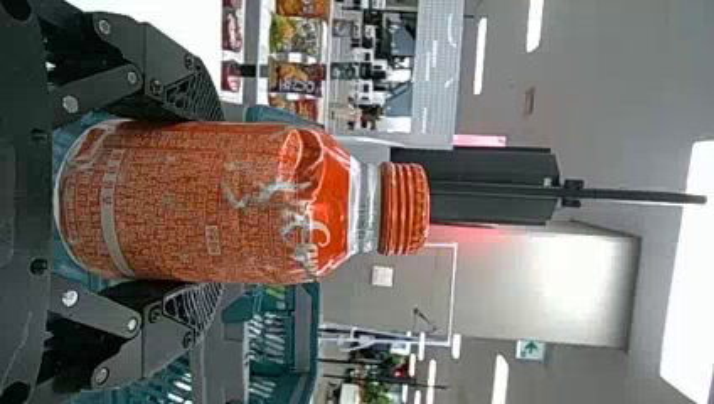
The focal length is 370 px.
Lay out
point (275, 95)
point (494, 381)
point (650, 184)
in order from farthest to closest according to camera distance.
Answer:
point (494, 381) → point (650, 184) → point (275, 95)

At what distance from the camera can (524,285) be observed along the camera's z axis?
225.7 cm

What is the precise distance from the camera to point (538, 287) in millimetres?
2251

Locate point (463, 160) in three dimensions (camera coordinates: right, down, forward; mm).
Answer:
(454, -170, 1553)

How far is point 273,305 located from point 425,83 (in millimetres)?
1306

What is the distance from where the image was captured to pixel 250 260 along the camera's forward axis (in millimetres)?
134

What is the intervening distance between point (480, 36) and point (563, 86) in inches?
108.91

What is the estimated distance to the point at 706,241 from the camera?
1.608 metres

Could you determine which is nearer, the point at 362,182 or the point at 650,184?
the point at 362,182

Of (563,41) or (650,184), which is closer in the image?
(650,184)

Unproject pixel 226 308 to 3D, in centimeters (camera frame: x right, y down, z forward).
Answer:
(-10.9, 9.0, 30.3)

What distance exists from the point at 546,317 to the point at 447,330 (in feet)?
2.057

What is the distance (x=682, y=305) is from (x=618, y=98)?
1.525 m

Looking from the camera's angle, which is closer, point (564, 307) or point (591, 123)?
point (564, 307)

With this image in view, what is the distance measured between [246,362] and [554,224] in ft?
8.957

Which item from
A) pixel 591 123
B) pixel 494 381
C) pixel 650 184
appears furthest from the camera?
pixel 494 381

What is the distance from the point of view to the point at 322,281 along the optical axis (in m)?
2.360

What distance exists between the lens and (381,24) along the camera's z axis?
6.159m

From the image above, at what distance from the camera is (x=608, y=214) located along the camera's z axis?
97.84 inches

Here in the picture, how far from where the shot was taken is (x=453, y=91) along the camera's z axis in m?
1.626

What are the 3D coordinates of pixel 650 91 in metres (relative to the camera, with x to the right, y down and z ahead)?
(1.837, -0.682, 2.258)

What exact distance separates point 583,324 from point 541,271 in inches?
16.85

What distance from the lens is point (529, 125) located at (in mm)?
3791
